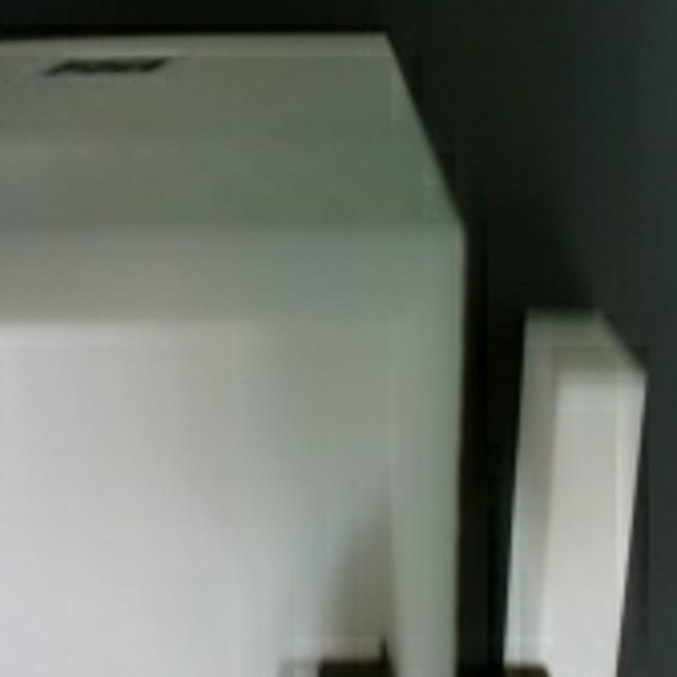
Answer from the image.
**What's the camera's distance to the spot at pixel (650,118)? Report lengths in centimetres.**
About 16.7 centimetres.

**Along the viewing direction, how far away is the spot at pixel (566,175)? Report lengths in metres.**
About 0.170 metres.

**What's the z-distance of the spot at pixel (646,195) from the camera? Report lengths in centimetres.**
About 17.1 centimetres.

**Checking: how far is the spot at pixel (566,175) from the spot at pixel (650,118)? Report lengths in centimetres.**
About 2.3 centimetres.

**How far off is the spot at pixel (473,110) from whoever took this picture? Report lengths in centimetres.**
About 16.7 centimetres.

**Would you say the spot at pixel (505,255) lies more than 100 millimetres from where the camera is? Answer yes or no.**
Yes.

